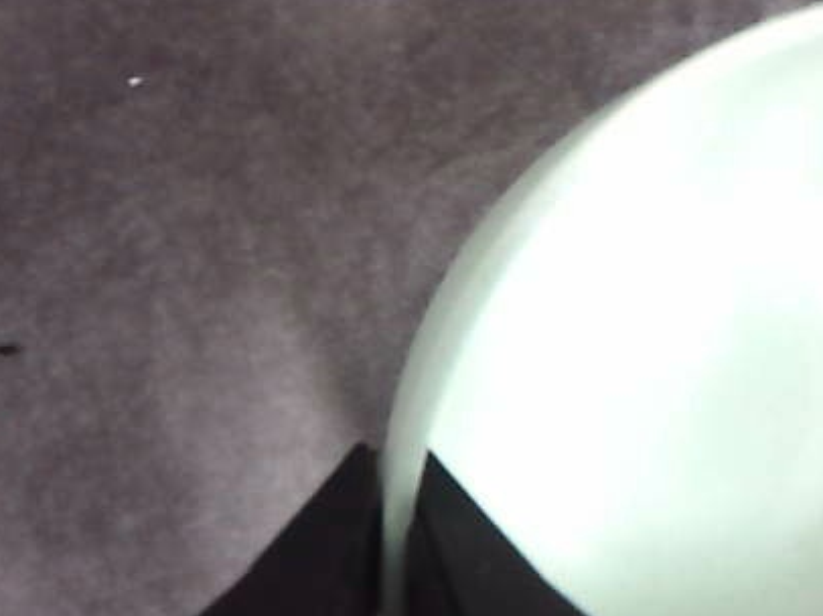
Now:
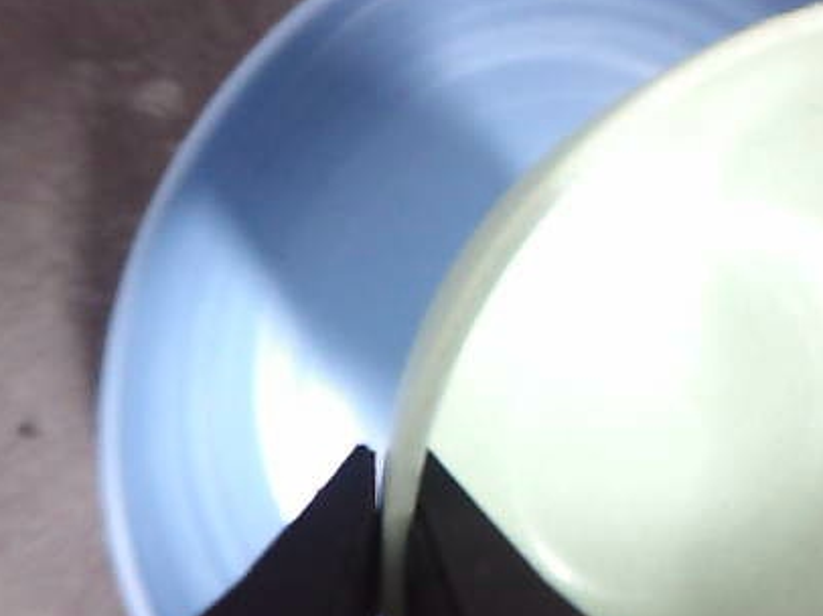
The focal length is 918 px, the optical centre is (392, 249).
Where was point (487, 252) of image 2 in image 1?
moved
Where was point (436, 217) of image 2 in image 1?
out of view
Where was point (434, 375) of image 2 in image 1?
moved
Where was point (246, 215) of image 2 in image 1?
out of view
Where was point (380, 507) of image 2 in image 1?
on the gripper
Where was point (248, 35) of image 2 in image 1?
out of view
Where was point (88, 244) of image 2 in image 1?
out of view
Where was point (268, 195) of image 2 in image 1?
out of view
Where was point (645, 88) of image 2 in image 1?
moved
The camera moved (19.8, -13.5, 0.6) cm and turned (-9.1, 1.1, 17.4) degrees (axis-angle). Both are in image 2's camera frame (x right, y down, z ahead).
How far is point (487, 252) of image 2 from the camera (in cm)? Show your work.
Match in image 1: it moved, so can't triangulate
Estimated depth ~ 10.0 cm
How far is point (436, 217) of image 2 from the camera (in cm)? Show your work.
Match in image 1: out of view, so can't triangulate
Estimated depth ~ 19.0 cm
